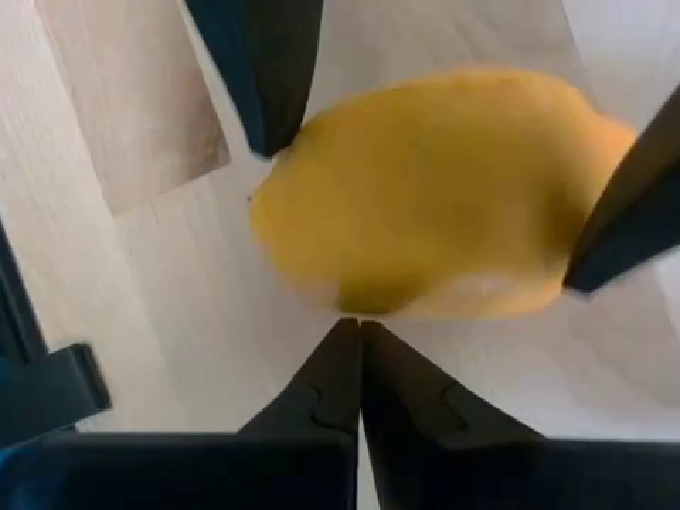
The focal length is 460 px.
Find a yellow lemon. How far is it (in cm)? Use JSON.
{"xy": [425, 197], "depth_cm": 9.4}
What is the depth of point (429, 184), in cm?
9.3
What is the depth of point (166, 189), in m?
0.143
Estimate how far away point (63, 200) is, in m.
0.153
